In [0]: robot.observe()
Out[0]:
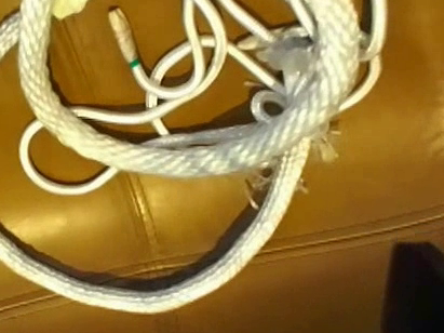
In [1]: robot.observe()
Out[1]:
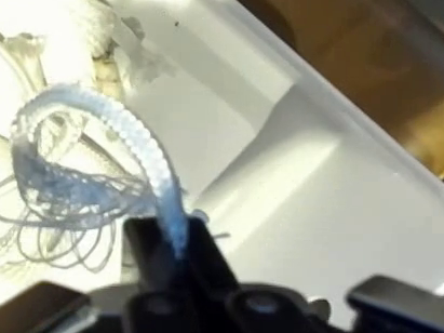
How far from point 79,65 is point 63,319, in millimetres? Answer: 408 millimeters
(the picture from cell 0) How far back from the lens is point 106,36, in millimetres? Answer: 445 millimeters
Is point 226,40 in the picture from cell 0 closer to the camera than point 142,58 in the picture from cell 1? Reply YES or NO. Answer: YES
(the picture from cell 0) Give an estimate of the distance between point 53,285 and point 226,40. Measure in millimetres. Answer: 196 millimeters
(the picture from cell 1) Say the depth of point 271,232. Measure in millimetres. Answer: 584 millimeters
